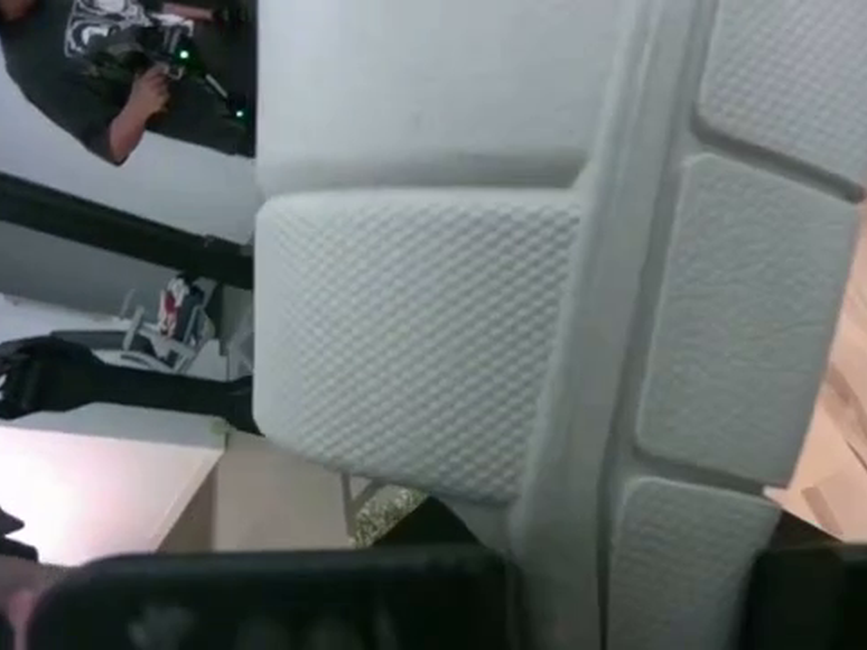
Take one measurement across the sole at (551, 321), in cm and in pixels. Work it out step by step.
True size ≈ 7.2 cm
Edges: (258, 318), (834, 325)
Size in the image = √((834 − 258)² + (325 − 318)²) = 576 px
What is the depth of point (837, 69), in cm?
6.6
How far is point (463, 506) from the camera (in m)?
0.063
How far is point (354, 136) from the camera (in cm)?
6.9
